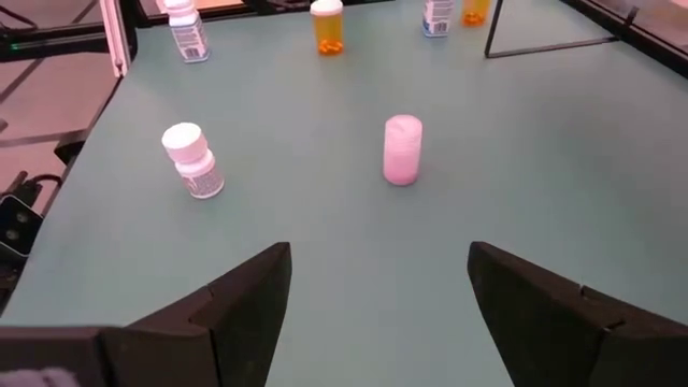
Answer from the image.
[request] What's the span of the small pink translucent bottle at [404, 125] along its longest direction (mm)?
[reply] 66 millimeters or so.
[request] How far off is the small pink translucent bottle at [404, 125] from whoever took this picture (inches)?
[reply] I'd estimate 11.7 inches.
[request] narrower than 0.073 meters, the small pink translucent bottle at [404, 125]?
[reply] Yes.
